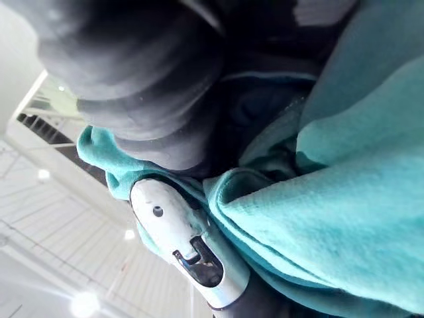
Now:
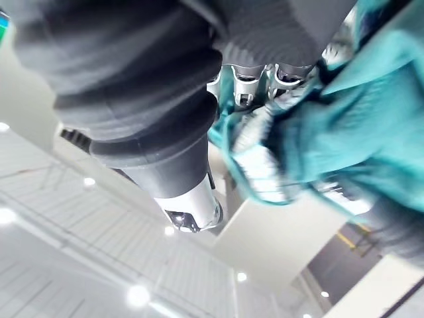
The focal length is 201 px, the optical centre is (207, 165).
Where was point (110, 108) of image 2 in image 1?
on the gripper
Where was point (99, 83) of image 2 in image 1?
on the gripper
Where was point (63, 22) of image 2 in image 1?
on the gripper
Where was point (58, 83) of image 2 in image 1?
on the gripper
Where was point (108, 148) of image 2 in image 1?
on the gripper
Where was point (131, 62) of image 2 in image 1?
on the gripper
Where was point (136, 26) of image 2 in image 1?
on the gripper
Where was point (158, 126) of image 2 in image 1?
on the gripper
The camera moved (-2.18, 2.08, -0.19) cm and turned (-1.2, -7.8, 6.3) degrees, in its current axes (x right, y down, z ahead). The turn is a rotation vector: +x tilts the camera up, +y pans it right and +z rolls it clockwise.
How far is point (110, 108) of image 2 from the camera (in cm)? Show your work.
Match in image 1: it moves with the camera, so can't triangulate
Depth by eye ≈ 4.8 cm
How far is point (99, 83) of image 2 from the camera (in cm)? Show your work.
Match in image 1: it moves with the camera, so can't triangulate
Depth by eye ≈ 4.5 cm
